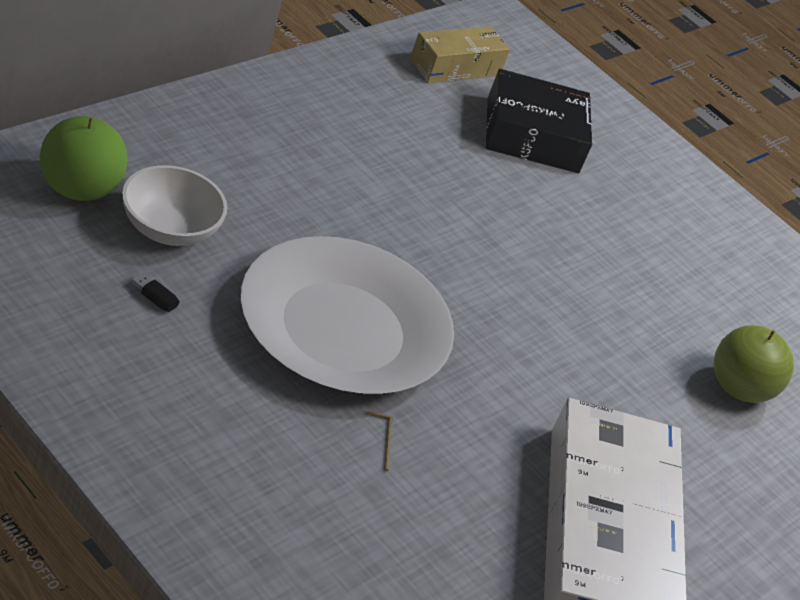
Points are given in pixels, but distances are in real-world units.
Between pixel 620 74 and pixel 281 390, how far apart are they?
1825 mm

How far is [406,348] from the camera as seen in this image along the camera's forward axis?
1.279 m

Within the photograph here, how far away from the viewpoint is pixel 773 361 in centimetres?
131.3

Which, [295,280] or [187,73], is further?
[187,73]

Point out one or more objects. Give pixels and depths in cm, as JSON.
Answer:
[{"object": "box", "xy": [539, 121], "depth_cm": 150.2}, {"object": "plug", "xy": [156, 292], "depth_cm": 124.1}]

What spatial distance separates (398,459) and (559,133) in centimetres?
43.3

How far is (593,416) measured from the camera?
1.231 m

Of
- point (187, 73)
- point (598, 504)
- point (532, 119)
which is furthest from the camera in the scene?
point (187, 73)

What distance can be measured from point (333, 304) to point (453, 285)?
0.390ft

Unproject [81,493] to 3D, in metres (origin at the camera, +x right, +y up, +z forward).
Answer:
(-0.219, -0.133, 1.099)

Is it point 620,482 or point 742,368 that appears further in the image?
point 742,368

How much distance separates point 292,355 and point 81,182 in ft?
0.726

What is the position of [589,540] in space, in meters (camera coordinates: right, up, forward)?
(0.135, -0.171, 1.139)

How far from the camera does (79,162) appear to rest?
49.72 inches

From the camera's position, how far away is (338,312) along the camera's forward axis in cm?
129.0

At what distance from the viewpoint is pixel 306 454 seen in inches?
46.37

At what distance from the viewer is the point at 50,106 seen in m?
1.869

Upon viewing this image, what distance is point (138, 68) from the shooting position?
193.0 cm
